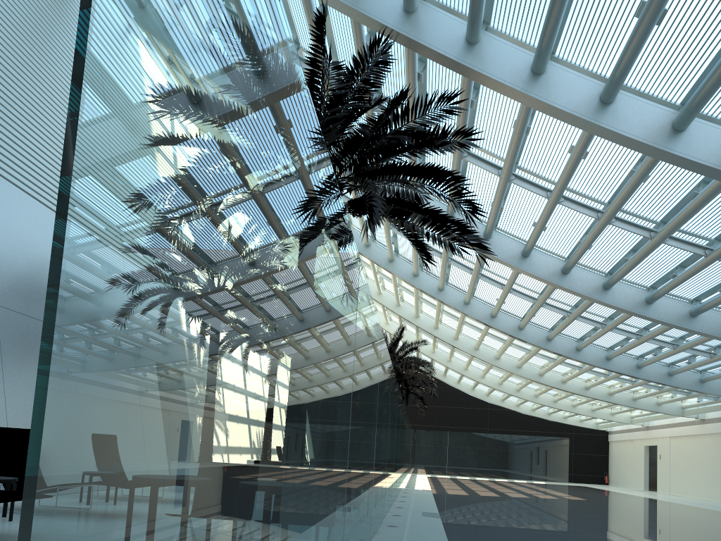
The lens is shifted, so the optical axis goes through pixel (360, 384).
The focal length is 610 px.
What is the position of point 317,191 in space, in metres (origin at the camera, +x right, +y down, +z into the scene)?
(-0.21, -0.95, 3.00)

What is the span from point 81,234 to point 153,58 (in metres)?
0.46

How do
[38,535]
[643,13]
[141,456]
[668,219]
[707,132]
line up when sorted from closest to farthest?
[38,535], [141,456], [643,13], [707,132], [668,219]

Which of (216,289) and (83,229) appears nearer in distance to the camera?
(83,229)

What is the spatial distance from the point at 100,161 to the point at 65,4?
17842 millimetres

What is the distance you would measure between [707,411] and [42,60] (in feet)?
76.2

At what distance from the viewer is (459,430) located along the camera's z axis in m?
38.1

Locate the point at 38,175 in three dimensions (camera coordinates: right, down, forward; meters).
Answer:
(-6.49, -4.21, 12.37)

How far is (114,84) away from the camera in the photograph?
3.49 ft

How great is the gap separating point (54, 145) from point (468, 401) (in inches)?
1141

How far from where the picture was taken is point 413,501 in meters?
14.8

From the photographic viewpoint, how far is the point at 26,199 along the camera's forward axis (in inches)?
464

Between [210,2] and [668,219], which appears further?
[668,219]

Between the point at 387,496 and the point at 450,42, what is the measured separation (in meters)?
7.30

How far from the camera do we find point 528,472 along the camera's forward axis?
36.1m

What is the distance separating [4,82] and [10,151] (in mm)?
1408

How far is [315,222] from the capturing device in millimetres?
2967

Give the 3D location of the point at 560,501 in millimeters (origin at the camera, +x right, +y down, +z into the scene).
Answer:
(6148, 3584, 18908)

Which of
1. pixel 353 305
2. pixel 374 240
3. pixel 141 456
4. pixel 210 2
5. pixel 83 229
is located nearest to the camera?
pixel 83 229

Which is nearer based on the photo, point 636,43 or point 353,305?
point 353,305

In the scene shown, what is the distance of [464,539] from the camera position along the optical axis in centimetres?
861

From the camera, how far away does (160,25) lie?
1.23m

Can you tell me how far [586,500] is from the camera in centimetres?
2012
